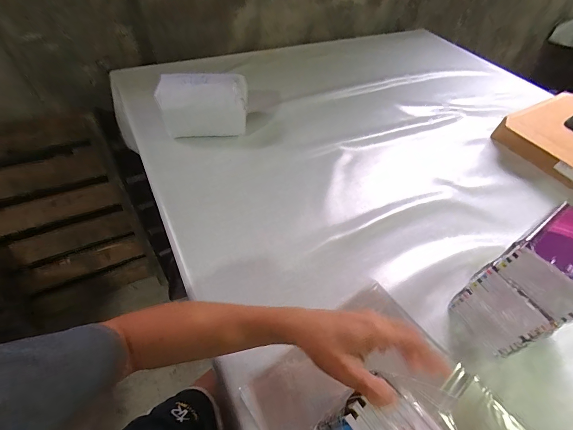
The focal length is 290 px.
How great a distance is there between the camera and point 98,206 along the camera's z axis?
1.046 m

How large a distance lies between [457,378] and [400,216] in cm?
28.2

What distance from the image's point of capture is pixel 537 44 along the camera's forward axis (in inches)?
69.15

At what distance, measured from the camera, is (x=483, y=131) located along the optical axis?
0.787 m

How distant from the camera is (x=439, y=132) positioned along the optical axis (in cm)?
76.5

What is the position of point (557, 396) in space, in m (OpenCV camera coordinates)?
(0.363, 0.243, 0.395)

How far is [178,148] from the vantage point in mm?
628

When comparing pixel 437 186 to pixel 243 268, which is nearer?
pixel 243 268

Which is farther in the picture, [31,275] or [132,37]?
[31,275]

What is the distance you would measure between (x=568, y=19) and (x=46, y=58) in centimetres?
246.8

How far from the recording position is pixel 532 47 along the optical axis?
1.765 m

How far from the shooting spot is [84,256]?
3.683ft

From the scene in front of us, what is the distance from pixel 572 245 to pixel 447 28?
142.9cm

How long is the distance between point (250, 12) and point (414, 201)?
32.06 inches

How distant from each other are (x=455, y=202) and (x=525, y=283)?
0.971 feet

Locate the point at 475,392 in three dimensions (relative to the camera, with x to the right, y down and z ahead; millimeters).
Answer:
(250, 235, 390)

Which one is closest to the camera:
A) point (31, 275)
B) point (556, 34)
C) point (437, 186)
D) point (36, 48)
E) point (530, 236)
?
point (530, 236)

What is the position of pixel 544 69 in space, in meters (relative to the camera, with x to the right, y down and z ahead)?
(1.609, -0.908, 1.842)

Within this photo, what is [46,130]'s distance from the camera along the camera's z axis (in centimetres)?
87.1

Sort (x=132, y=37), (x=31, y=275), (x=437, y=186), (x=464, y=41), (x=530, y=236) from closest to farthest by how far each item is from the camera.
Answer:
(x=530, y=236) → (x=437, y=186) → (x=132, y=37) → (x=31, y=275) → (x=464, y=41)

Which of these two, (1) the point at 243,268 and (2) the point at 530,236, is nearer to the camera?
(2) the point at 530,236

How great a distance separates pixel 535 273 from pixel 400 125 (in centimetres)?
52.4

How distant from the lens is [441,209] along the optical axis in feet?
1.976
